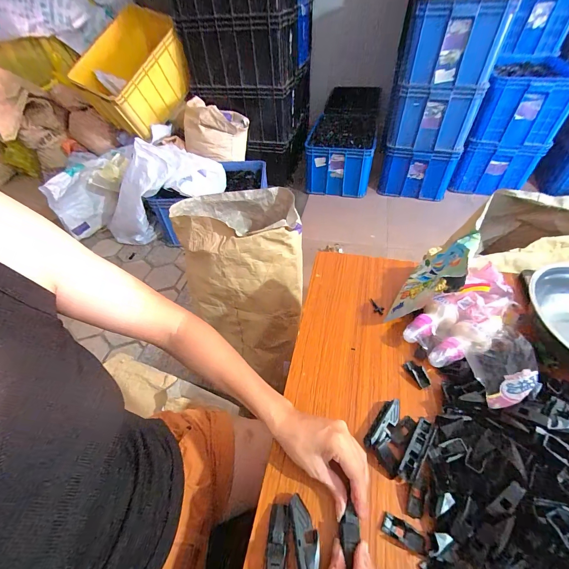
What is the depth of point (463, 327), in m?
0.363
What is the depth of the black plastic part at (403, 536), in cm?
29.6
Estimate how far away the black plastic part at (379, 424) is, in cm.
35.9
